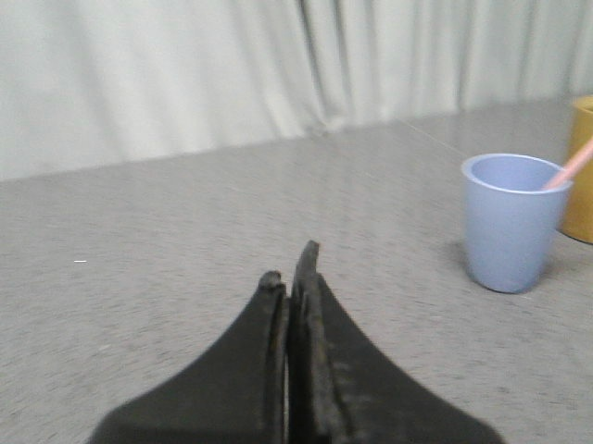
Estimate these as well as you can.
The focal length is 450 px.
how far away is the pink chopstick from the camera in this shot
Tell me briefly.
Its depth is about 35.0 centimetres.

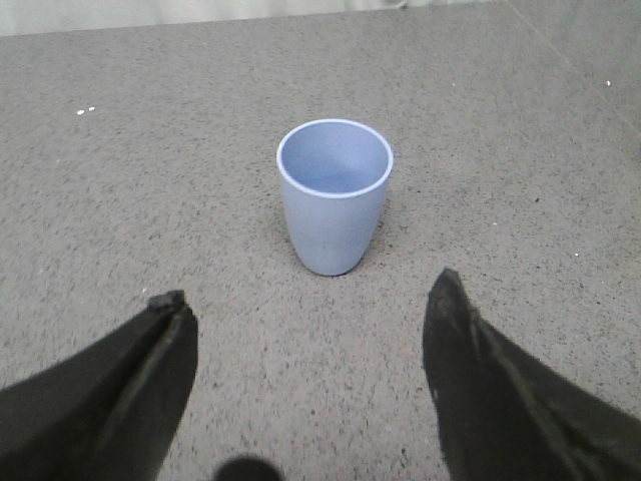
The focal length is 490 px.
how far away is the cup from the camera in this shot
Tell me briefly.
Its depth is about 37.5 centimetres.

